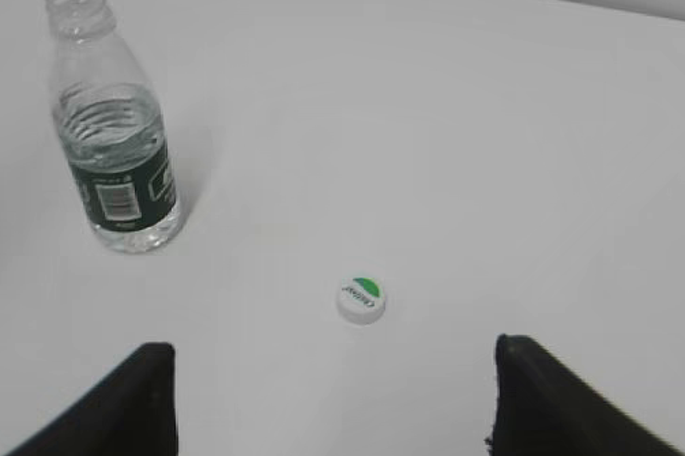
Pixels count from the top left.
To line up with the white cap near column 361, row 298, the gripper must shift right.
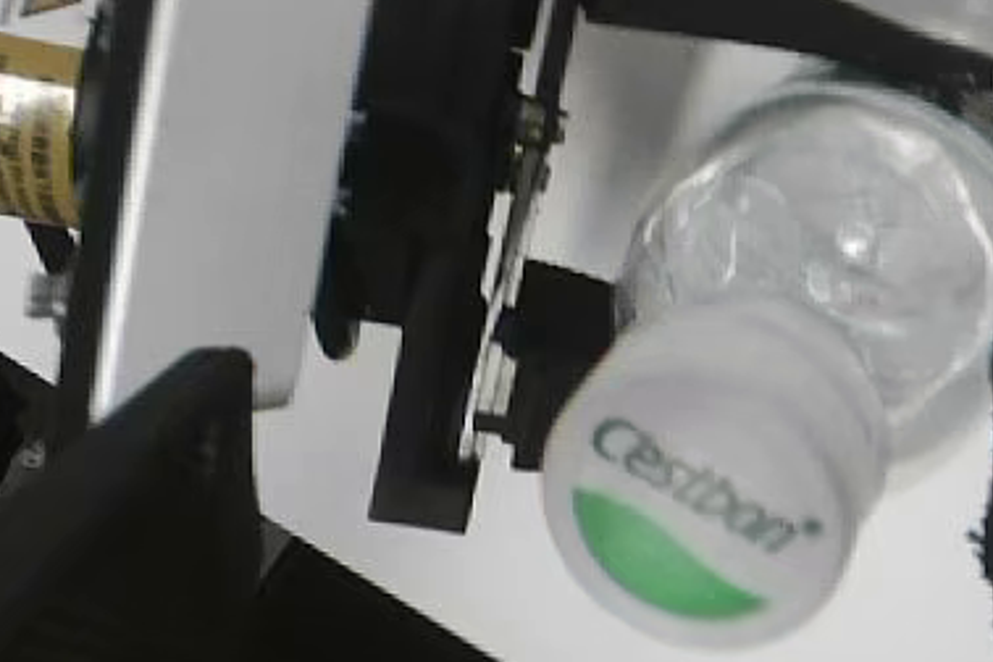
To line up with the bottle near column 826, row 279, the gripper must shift right.
